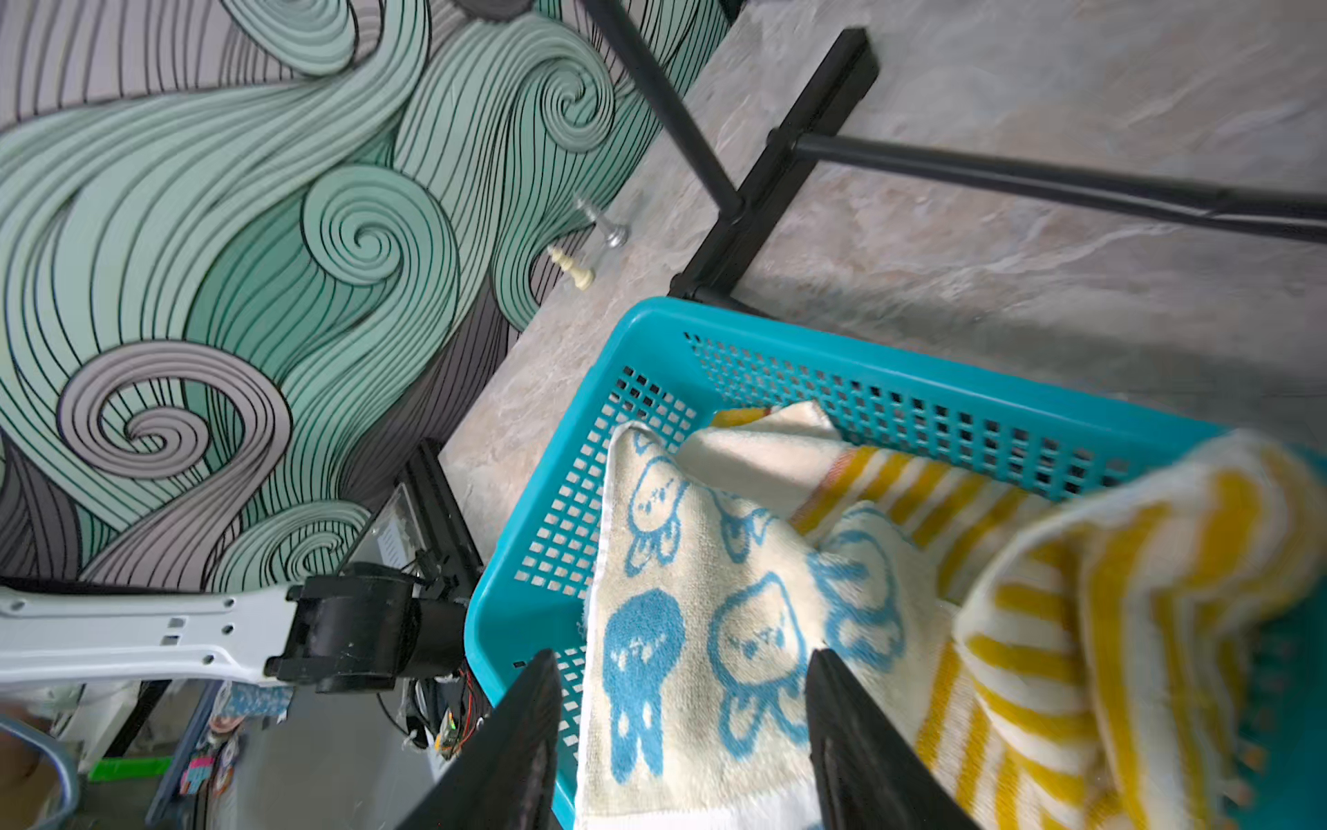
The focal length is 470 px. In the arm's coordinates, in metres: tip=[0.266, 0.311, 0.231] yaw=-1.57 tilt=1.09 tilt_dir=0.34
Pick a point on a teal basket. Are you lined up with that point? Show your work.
Teal basket: pixel (688, 361)
Where the gripper would land if it went straight down: (893, 694)
Offset right in the picture ~ -0.095 m
Offset up in the picture ~ 0.210 m
Picture right, in the arm's axes = (cos(yaw), sin(yaw)) = (cos(-1.57), sin(-1.57)) = (0.001, -1.000)
Picture up, in the arm's axes = (-sin(yaw), cos(yaw)) = (1.000, 0.001)
Move = offset right * picture right + offset up * picture up = -0.095 * (0.001, -1.000) + 0.210 * (1.000, 0.001) = (0.210, 0.095) m
Goal = tip + move = (0.266, 0.311) + (0.210, 0.095) = (0.476, 0.406) m
Distance to move = sqrt(0.210**2 + 0.095**2) = 0.230 m
Lined up (within 0.02 m)? 0.230 >= 0.02, so no
